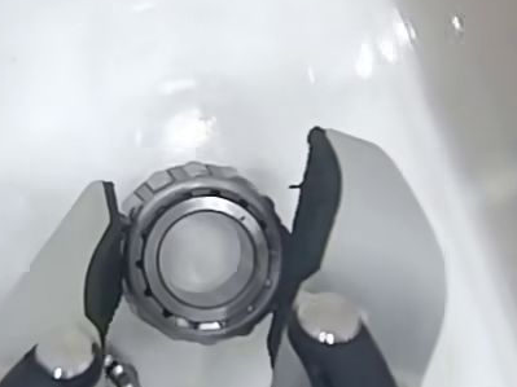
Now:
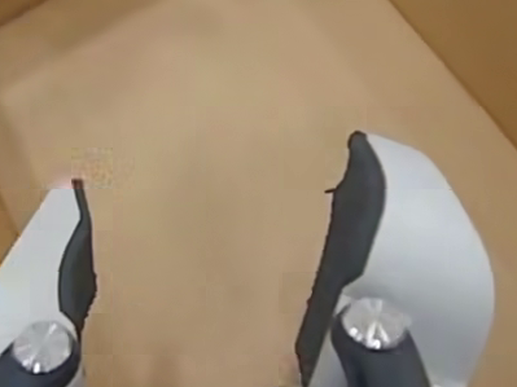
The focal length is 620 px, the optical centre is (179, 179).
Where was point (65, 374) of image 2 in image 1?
on the gripper
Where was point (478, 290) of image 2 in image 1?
moved
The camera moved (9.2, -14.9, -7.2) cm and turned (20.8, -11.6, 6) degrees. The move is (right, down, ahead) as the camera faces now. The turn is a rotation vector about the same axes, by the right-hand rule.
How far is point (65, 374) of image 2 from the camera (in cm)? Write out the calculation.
Same point in image 1: it moves with the camera, so can't triangulate
Estimated depth: about 8.3 cm
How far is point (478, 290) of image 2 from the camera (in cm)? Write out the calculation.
Same point in image 1: it moved, so can't triangulate
Estimated depth: about 8.4 cm
